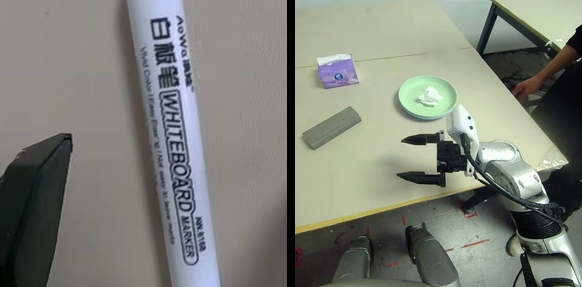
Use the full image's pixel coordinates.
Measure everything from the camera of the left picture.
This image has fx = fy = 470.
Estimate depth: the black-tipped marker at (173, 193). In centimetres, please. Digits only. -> 13.2
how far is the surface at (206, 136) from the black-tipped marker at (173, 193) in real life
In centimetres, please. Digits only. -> 2.0
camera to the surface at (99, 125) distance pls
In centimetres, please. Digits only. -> 13.7
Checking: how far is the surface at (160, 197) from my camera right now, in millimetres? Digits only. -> 135
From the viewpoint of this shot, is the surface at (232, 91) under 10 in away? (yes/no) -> Yes.
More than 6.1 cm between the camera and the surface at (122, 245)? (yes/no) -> Yes.
